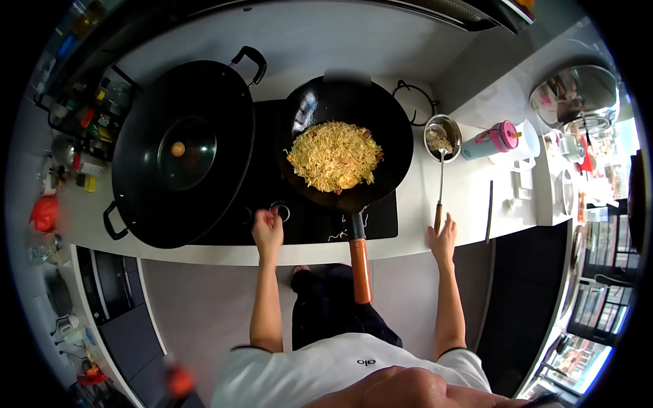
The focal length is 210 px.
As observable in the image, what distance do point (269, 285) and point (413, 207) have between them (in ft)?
1.48

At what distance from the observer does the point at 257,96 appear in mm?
383

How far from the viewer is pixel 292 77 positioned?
0.41 m

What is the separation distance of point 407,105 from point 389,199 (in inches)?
12.65

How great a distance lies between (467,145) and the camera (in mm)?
558

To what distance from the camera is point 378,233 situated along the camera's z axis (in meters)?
0.57

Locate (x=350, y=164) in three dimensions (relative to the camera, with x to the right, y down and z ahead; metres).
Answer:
(0.054, -0.088, 0.475)

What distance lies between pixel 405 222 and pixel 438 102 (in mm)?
426

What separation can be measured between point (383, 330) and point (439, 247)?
296 mm

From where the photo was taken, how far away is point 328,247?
22.20 inches

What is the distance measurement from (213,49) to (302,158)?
38.1 centimetres

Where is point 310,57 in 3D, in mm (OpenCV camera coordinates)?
(-39, -348, 410)

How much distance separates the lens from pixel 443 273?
0.44 metres

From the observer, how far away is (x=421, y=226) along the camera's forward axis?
0.58 metres

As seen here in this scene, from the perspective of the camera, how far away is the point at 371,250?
573 millimetres

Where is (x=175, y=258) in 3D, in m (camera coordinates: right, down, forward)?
(-0.474, 0.173, 0.512)

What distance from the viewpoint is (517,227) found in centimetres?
62.0
